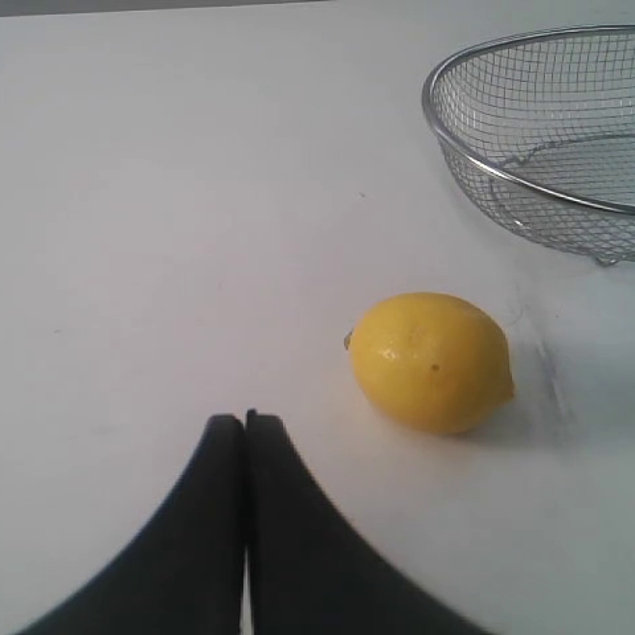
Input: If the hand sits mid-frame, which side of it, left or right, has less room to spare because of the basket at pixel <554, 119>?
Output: right
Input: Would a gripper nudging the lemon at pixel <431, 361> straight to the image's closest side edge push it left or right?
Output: right
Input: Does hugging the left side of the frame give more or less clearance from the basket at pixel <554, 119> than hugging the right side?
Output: more
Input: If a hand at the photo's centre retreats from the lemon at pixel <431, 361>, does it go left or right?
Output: left
